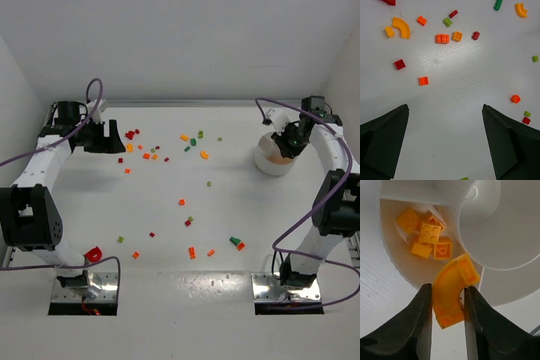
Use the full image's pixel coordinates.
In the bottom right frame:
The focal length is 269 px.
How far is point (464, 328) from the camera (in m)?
0.323
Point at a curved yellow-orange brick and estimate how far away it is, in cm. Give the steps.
Location: (452, 290)
Endpoints: (438, 323), (467, 255)
Apparent span = √((467 − 438)² + (323 − 255)²) = 74 px
True span ≈ 4.1 cm
Depth = focal length × true span ÷ apparent span = 269 × 4.1 ÷ 74 = 14.9 cm
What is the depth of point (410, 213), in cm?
22.4
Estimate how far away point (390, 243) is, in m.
0.178
